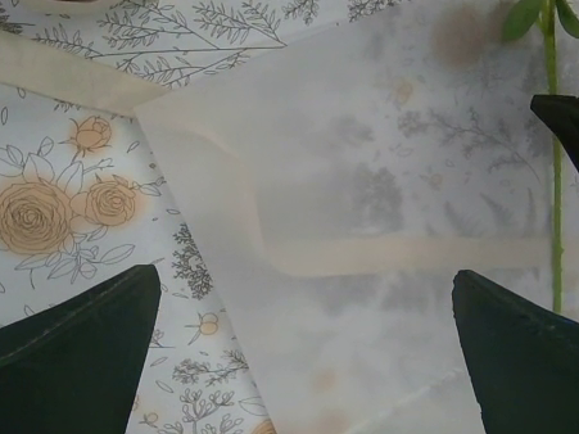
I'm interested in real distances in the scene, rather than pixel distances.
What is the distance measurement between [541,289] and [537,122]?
0.439ft

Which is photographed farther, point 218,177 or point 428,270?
point 428,270

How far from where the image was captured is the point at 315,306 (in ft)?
1.116

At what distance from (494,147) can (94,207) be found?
0.267m

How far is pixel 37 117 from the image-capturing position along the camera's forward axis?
0.880ft

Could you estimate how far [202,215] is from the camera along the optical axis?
11.94 inches

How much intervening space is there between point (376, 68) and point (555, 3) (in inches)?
4.93

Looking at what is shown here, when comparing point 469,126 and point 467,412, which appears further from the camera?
point 467,412

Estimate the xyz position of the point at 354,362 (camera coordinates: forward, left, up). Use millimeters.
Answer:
(360, -47, -105)

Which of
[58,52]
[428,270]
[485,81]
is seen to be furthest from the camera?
[428,270]

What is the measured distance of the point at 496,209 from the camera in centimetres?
36.4

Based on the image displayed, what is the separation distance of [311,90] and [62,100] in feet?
0.455

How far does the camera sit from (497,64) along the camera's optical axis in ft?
1.104

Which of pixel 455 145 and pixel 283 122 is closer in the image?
pixel 283 122

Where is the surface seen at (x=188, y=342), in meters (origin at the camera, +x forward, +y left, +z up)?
(0.321, 0.064, -0.079)

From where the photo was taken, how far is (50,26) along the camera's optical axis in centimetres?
25.9

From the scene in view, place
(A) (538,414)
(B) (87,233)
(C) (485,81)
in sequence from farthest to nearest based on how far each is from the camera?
(C) (485,81) > (B) (87,233) > (A) (538,414)

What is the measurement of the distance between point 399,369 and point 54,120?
0.932 ft

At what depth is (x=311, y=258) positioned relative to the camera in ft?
1.085

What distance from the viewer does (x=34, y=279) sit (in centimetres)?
28.7

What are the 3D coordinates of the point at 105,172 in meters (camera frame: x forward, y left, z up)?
(0.284, 0.102, 0.025)

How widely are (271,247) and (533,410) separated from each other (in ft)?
0.770

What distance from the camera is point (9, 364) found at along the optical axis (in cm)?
7.9
